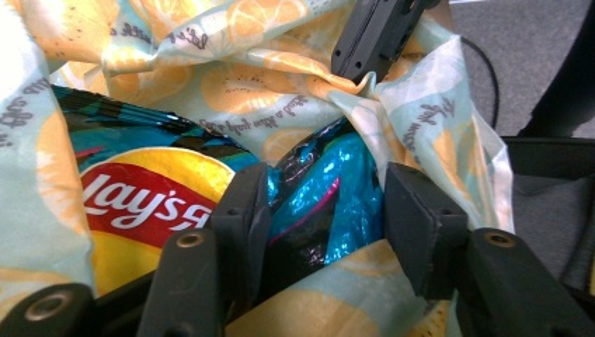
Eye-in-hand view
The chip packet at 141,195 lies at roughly 113 mm from the camera.
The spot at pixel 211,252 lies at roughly 62 mm from the camera.
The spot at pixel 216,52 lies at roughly 125 mm from the camera.
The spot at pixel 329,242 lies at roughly 99 mm from the camera.
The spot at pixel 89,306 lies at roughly 53 mm from the camera.
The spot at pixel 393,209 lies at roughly 88 mm from the camera.
